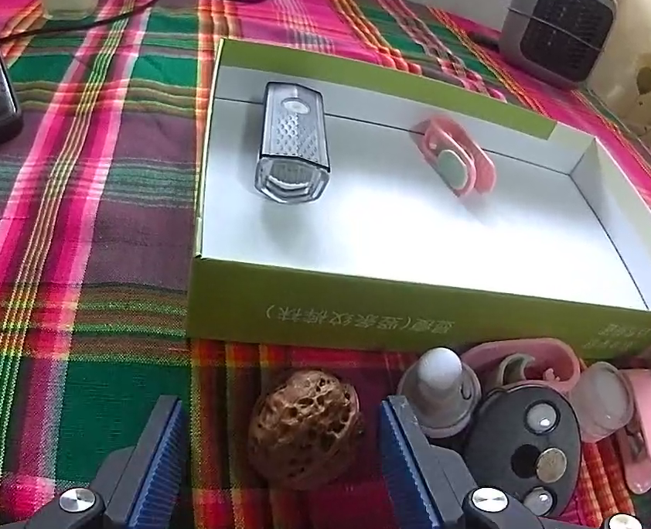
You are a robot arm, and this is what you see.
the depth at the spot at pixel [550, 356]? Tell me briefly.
Somewhere near 15.8 centimetres.
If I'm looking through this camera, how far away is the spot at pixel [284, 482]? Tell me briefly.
Maybe 10.9 centimetres.
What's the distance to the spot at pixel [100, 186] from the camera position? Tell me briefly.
About 16.9 centimetres from the camera.
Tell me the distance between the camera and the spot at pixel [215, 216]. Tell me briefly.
The spot at pixel [215, 216] sits about 17.2 centimetres away.
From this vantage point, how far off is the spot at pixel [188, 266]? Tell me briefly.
Estimated at 15.5 centimetres.
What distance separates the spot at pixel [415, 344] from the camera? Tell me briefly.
Around 14.9 centimetres.
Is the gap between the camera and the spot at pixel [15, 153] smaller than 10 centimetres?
nope
